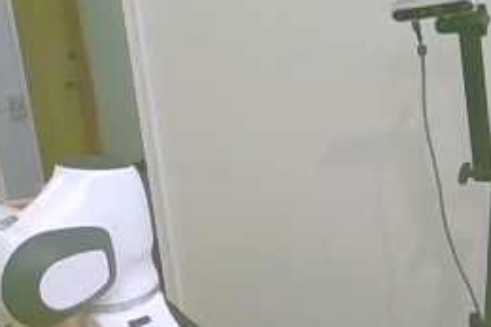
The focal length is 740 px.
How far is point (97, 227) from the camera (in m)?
0.649
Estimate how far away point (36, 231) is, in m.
0.619
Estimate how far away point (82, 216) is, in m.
0.646
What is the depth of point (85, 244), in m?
0.630
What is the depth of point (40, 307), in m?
0.613
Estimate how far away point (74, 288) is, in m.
0.629
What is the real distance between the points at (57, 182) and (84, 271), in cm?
8.6
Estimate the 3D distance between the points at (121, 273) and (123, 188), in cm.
7.9
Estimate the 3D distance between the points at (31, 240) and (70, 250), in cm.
3.3
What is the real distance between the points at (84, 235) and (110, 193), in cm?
4.8
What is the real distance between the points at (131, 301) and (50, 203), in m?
0.124
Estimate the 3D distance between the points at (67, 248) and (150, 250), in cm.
10.5
